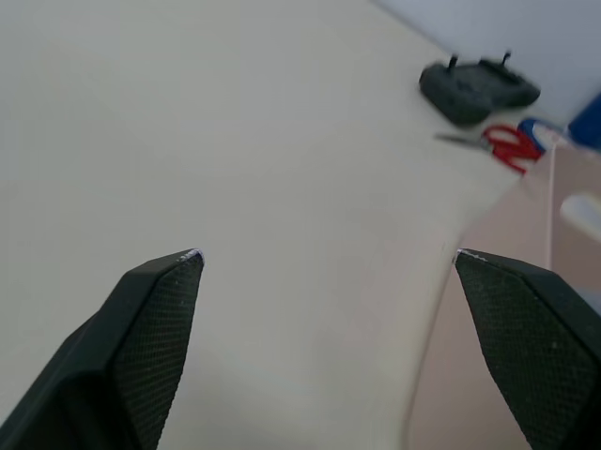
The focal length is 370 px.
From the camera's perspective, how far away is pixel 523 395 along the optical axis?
2.82 inches

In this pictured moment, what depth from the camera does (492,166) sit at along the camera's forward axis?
1.370 feet

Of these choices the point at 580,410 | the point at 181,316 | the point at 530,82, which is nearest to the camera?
the point at 580,410

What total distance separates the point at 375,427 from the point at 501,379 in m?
0.134

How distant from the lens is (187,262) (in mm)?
89

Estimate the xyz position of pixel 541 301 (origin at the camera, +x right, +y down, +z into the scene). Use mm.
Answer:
(44, 15, 67)

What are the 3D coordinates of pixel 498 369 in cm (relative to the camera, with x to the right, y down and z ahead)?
(4.4, 3.3, 8.1)

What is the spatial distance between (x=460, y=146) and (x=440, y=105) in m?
0.060

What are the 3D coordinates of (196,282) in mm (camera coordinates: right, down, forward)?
(-28, 16, 99)

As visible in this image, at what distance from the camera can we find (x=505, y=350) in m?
0.078

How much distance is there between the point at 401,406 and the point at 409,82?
402 millimetres

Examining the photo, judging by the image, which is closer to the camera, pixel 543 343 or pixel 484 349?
pixel 543 343

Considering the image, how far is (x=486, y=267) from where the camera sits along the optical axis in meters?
0.087

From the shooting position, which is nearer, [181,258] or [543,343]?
[543,343]

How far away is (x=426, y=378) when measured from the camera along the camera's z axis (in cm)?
20.2

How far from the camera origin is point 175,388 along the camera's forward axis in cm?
8.0

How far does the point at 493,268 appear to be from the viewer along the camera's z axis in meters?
0.084

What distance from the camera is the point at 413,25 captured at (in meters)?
0.615

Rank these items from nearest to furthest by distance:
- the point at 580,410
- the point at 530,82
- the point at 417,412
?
1. the point at 580,410
2. the point at 417,412
3. the point at 530,82

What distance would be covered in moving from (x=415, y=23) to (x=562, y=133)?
0.952 ft

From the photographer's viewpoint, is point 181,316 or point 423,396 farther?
point 423,396

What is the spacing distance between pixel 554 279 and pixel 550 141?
1.808 ft
